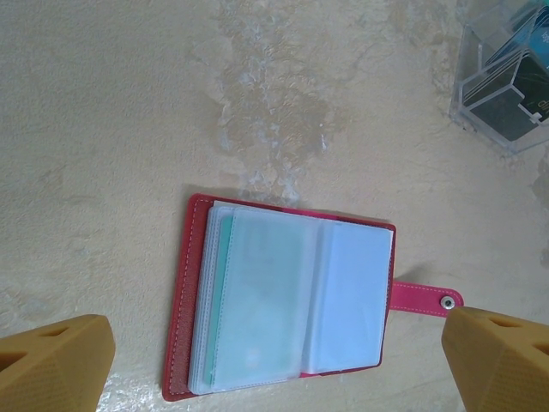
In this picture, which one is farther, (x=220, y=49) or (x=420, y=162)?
(x=420, y=162)

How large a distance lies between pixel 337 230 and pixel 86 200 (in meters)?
0.145

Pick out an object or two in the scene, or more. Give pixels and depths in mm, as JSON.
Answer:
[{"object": "open card holder", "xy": [287, 300], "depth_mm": 193}, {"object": "table", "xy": [111, 111], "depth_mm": 158}]

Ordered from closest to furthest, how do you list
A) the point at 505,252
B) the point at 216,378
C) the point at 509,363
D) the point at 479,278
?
the point at 509,363, the point at 216,378, the point at 479,278, the point at 505,252

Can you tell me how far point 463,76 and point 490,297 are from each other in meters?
0.213

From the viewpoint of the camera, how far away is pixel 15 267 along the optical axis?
0.139m

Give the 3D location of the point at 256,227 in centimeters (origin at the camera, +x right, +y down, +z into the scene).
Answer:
(-0.8, 1.3, 18.2)

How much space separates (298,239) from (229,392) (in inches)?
3.74

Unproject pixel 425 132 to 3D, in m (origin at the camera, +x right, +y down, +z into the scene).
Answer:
(0.128, -0.059, 0.276)

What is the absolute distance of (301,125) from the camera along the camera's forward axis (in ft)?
0.698

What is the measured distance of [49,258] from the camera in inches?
5.71

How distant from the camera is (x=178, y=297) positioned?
0.169 m

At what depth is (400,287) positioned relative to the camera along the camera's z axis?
0.824 feet

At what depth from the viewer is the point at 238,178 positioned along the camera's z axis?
0.191 meters

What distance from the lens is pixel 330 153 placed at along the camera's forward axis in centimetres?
22.5

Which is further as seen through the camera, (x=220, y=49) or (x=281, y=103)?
(x=281, y=103)

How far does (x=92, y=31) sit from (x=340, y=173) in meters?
0.163

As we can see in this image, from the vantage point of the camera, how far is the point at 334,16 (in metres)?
0.226
